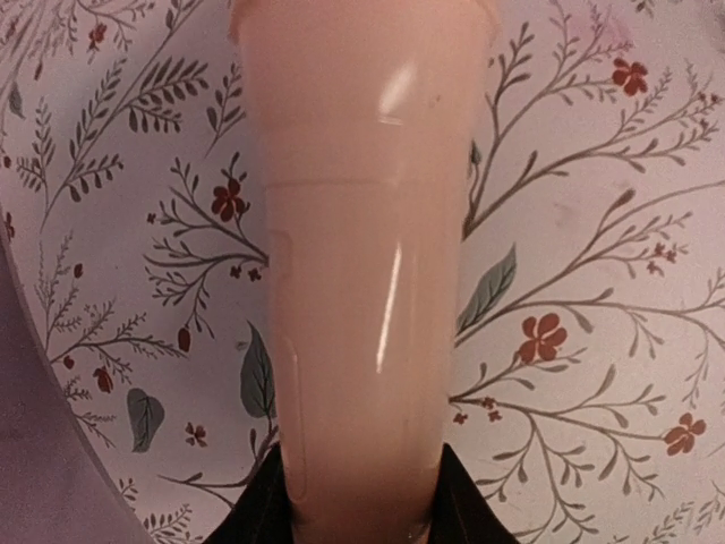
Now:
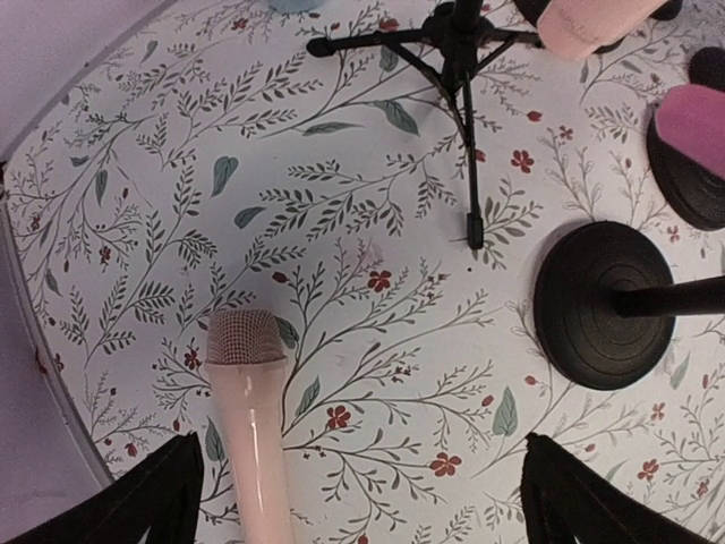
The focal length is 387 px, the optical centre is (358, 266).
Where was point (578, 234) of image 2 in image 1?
out of view
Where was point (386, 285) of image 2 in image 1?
[642, 87]
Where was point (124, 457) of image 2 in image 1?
[92, 391]
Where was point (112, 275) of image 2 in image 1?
[102, 65]
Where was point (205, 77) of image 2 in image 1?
out of view
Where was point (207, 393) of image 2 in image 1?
[255, 273]
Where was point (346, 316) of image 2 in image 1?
[576, 127]
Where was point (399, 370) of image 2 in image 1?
[660, 249]
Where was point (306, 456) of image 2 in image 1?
[460, 418]
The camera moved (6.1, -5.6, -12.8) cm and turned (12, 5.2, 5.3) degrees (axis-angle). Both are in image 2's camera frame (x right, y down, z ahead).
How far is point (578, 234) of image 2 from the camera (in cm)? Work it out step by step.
Same point in image 1: out of view, so can't triangulate
Depth ≈ 22.3 cm
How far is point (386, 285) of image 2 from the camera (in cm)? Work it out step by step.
Same point in image 1: (642, 87)
Lens distortion: too large to triangulate
Depth ≈ 24.0 cm
